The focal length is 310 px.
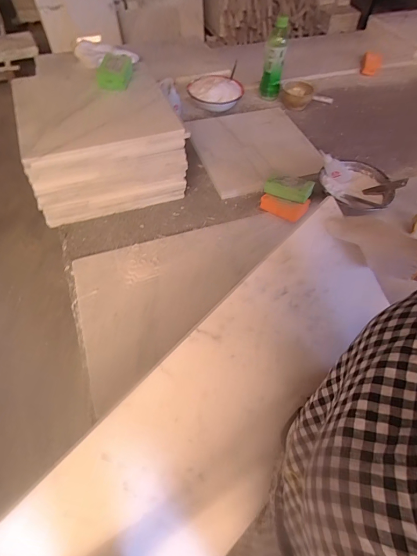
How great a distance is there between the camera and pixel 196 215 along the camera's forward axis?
68.6 cm

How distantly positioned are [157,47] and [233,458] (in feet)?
4.101

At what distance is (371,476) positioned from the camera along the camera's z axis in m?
0.168

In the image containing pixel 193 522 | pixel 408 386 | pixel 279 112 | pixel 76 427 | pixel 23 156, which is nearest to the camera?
pixel 408 386

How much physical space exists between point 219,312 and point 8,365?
1.220 meters

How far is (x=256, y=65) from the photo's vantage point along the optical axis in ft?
3.660

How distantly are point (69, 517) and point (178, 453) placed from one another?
138 mm

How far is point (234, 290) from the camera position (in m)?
0.410

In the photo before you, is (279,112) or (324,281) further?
(279,112)

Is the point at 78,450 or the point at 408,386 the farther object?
the point at 78,450

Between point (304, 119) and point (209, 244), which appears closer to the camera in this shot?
point (209, 244)

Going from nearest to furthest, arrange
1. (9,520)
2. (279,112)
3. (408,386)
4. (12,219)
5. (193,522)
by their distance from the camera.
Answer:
(408,386)
(9,520)
(193,522)
(279,112)
(12,219)

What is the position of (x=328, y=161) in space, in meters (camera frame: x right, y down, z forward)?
(0.267, -0.259, 0.680)

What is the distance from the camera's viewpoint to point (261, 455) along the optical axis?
1.509 feet

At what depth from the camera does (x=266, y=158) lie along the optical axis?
2.543 feet

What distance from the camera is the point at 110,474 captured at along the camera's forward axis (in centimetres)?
36.9

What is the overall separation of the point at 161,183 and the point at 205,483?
1.835 feet

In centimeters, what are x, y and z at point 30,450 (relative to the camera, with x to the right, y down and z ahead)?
(-67.0, 65.0, 114.9)

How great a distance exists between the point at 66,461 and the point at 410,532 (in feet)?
1.118

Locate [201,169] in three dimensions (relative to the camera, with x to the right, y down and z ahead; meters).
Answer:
(-0.018, -0.276, 0.773)

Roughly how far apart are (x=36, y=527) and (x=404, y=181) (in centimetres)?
84.2

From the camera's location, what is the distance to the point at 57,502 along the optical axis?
0.346 m

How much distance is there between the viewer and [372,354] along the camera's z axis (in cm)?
22.6
